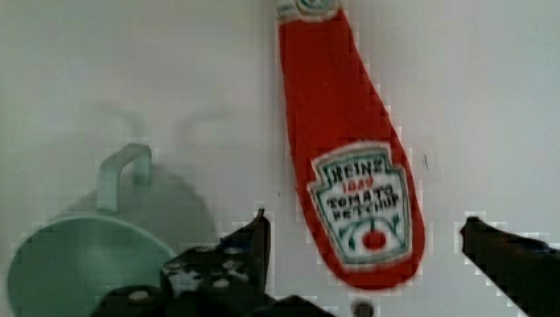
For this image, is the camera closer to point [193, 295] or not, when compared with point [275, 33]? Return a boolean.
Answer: true
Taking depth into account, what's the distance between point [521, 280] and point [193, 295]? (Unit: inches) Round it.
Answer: 4 in
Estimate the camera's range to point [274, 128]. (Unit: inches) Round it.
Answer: 11 in
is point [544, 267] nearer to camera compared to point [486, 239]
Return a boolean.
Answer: true
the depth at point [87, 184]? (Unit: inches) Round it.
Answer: 11 in
